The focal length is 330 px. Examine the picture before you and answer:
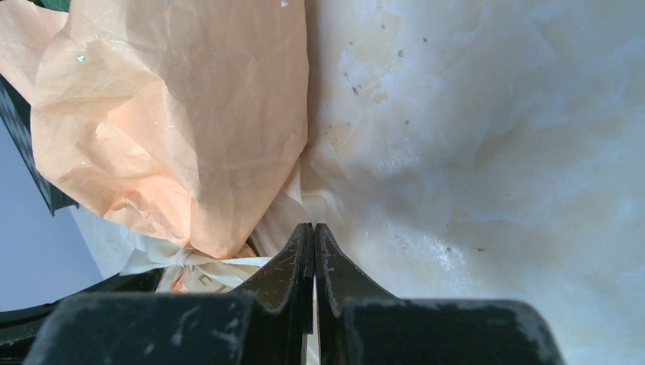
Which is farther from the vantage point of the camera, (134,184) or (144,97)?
(134,184)

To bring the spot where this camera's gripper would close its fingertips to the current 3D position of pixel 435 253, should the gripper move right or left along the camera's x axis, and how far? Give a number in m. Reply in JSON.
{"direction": "right", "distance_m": 0.051}

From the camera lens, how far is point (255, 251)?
0.747ft

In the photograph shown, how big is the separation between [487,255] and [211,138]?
110 mm

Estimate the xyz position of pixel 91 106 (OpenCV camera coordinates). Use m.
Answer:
(-0.083, -0.028, 0.117)

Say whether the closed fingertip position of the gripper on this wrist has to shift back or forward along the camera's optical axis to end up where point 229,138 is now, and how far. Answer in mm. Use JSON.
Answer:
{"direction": "back", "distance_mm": 31}

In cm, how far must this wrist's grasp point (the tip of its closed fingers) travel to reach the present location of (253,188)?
3.3

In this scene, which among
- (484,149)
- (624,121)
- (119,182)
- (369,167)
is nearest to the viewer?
(624,121)

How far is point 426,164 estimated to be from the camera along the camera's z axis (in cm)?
12.8

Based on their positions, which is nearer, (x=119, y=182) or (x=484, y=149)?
(x=484, y=149)

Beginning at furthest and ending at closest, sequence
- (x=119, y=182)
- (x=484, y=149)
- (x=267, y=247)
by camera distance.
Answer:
(x=267, y=247) > (x=119, y=182) > (x=484, y=149)

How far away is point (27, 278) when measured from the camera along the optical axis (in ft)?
2.12

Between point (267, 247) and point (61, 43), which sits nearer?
point (61, 43)

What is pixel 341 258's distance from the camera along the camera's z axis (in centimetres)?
10.1

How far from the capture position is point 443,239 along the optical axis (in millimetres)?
133

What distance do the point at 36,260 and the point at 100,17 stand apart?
2.635 feet

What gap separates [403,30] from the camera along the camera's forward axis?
0.385ft

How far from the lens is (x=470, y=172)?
0.12 metres

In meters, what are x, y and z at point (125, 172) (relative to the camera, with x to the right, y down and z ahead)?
(-0.093, -0.006, 0.154)

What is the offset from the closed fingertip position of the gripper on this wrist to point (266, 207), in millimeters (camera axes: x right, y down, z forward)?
(-23, -9, 11)

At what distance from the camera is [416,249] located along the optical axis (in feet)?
0.47

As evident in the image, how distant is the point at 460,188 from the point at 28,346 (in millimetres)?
281

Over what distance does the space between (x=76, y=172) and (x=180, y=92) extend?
0.288 feet

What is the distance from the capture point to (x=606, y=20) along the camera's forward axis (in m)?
0.08

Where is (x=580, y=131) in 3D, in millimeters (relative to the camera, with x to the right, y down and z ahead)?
(74, -15, 93)

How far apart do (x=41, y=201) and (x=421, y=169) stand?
85.8cm

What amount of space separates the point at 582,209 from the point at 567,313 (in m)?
0.04
